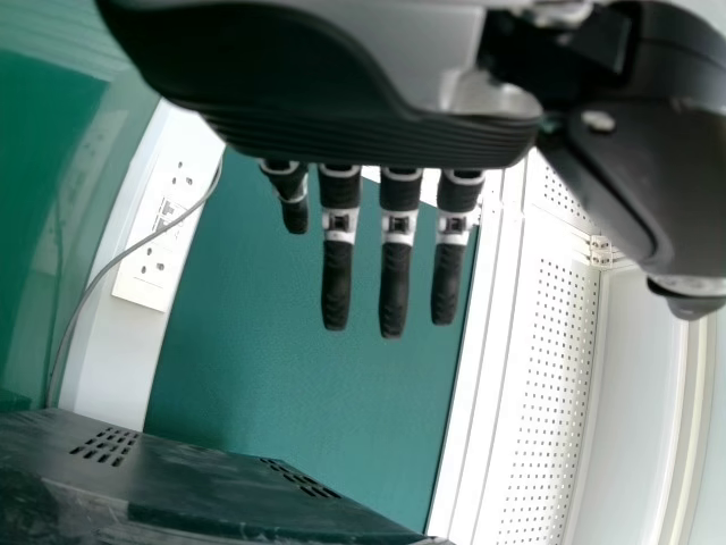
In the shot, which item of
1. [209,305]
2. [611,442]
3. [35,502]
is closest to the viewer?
[35,502]

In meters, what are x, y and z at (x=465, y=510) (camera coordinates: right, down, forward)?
(0.156, 0.423, 0.670)

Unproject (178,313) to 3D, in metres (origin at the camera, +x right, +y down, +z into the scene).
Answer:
(-0.242, 0.066, 0.519)

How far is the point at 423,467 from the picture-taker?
653mm

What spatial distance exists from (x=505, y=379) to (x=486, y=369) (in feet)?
0.161

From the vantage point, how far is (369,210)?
2.166 ft

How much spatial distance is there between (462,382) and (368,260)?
0.259 m

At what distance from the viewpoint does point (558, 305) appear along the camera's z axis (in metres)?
0.833

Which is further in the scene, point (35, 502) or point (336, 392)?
point (336, 392)

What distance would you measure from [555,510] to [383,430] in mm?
445

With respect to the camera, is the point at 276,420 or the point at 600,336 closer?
the point at 276,420

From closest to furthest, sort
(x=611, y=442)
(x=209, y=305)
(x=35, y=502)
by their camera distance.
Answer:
1. (x=35, y=502)
2. (x=209, y=305)
3. (x=611, y=442)

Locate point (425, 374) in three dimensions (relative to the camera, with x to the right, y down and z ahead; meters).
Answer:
(0.083, 0.178, 0.682)

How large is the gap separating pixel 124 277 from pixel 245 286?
0.532ft

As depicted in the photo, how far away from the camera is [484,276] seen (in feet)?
2.491

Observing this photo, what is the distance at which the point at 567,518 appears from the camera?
2.520 ft

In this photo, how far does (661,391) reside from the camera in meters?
0.698

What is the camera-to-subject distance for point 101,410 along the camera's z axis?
431 mm

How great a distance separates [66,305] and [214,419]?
233mm

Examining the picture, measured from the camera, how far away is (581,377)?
2.748 ft

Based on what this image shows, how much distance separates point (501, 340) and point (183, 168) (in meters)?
0.579

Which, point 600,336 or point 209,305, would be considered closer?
point 209,305

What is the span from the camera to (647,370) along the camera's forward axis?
74.2 cm
